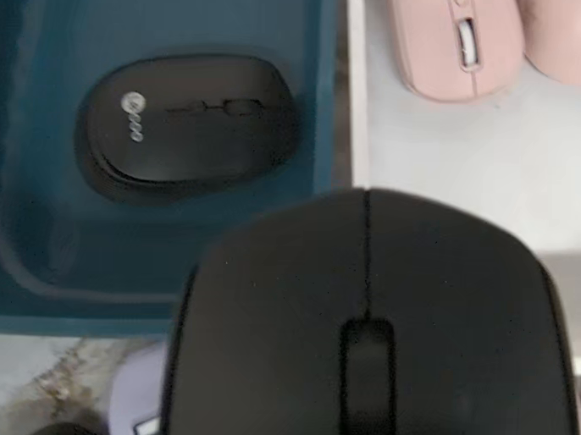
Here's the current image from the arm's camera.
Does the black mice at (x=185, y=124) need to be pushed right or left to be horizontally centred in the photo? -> right
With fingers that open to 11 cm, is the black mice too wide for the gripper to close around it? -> no
